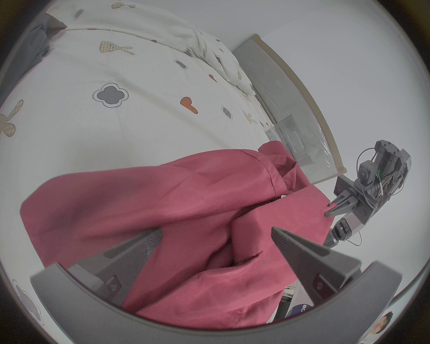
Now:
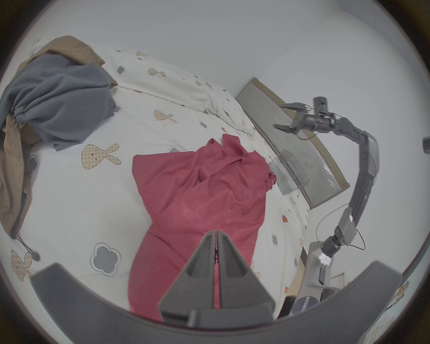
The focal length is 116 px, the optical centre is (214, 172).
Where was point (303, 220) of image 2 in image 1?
hidden
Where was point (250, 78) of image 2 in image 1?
[251, 34]
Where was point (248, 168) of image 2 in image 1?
moved
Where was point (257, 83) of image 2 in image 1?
[259, 41]
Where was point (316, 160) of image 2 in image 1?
[317, 136]
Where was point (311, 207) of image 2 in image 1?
hidden
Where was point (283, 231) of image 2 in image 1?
hidden
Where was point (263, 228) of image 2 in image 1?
hidden
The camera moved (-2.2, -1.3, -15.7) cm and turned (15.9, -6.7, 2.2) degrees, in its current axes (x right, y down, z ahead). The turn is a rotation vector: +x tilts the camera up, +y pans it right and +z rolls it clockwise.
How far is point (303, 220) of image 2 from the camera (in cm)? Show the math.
Same point in image 1: hidden, so can't triangulate
Estimated depth ≈ 59.5 cm
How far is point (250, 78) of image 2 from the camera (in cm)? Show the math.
Same point in image 1: (251, 34)
Lens distortion: too large to triangulate
Estimated depth ≈ 110.5 cm
